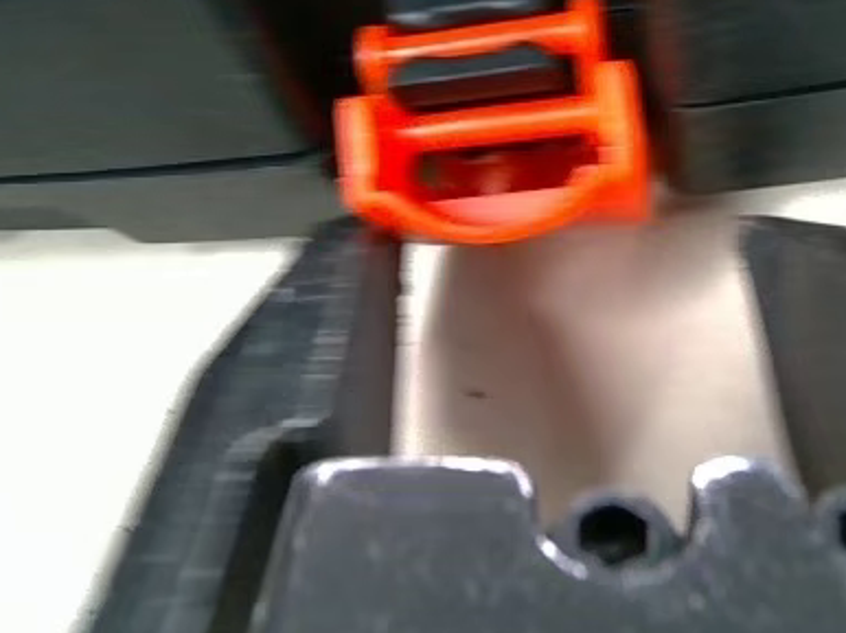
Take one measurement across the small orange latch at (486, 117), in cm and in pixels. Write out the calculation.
True size ≈ 2.3 cm
Endpoints: (473, 24), (505, 241)
Apparent size = √((505 - 473)² + (241 - 24)²) = 219 px
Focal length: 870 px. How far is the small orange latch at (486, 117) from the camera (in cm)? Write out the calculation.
Distance from the camera = focal length · true size / apparent size = 870 · 2.3 / 219 = 9.1 cm
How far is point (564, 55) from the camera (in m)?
0.09
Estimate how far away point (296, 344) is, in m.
0.07
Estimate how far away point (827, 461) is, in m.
0.09
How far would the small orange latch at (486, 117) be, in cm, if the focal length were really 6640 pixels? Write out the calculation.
Distance from the camera = focal length · true size / apparent size = 6640 · 2.3 / 219 = 69.7 cm
